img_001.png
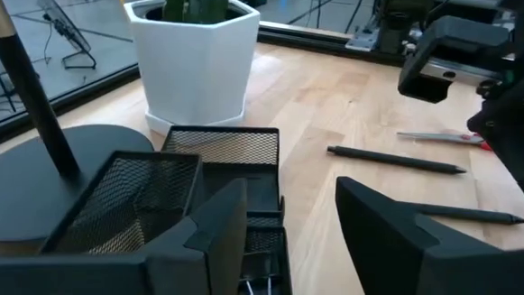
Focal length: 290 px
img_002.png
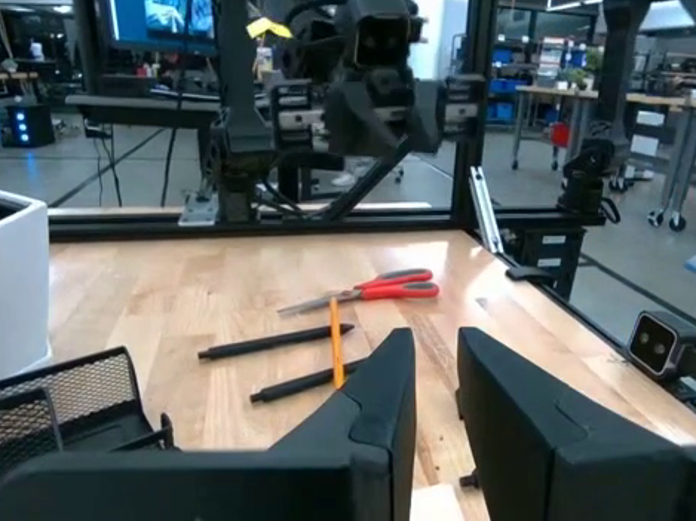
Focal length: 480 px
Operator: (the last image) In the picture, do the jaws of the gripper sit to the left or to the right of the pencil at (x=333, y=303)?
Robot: right
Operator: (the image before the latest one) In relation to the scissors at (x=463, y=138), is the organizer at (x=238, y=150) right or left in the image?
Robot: left
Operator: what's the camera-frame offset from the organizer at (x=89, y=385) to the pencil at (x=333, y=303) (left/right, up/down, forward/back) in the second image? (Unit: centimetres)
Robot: right: 14.6, up: 4.0 and forward: 16.8
